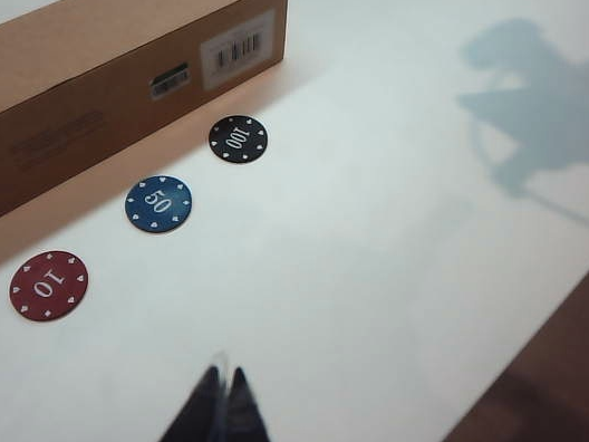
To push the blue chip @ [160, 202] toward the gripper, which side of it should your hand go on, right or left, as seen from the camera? left
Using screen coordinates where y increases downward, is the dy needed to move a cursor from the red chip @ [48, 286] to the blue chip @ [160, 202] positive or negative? negative
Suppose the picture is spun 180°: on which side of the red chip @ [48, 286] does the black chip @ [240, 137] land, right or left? left
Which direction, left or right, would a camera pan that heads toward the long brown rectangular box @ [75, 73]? left
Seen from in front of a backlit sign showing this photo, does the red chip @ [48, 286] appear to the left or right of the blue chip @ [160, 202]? left
